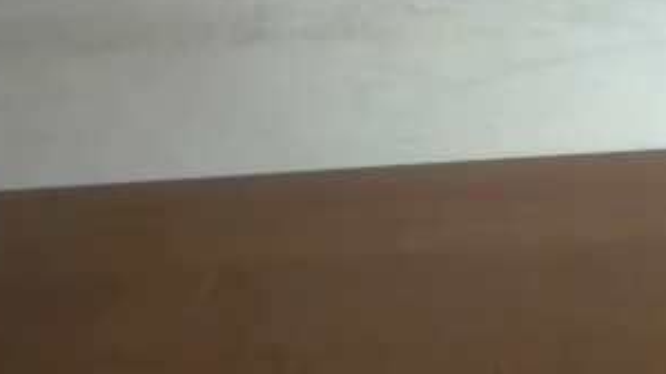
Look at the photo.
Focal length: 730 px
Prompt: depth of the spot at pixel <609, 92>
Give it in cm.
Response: Roughly 57.6 cm from the viewpoint.

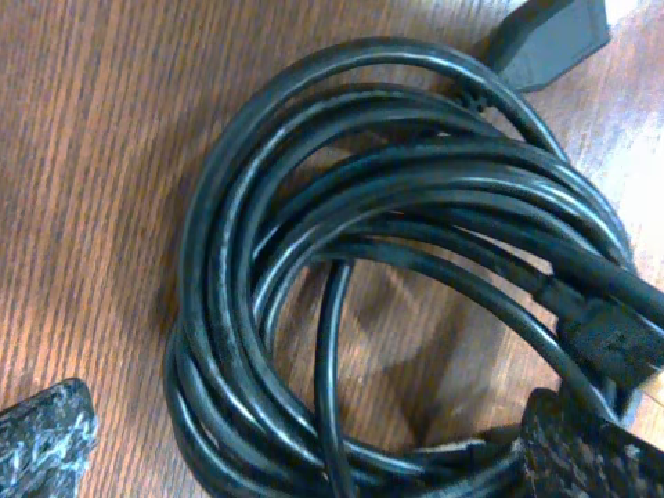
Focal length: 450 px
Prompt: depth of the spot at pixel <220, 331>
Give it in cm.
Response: Roughly 9.9 cm from the viewpoint.

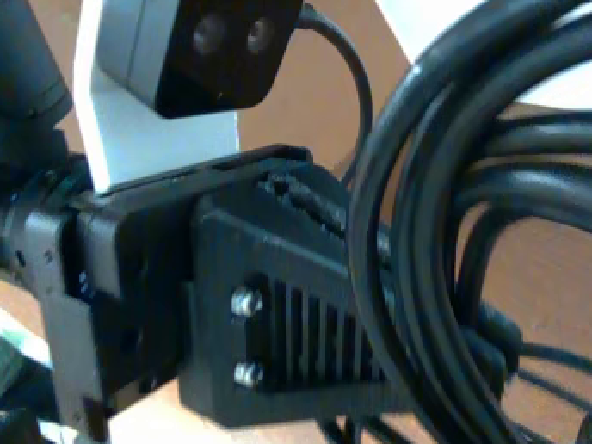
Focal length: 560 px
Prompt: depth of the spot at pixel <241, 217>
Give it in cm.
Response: Roughly 13.2 cm from the viewpoint.

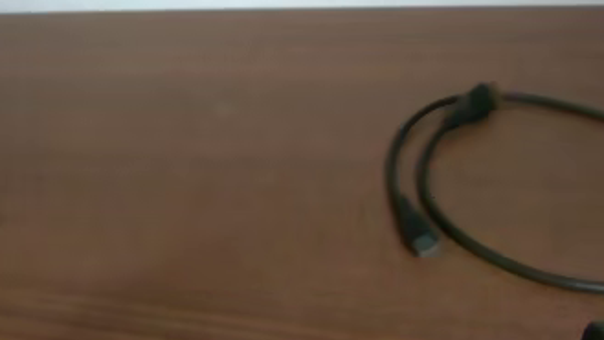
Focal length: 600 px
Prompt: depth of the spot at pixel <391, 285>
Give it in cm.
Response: Roughly 30.6 cm from the viewpoint.

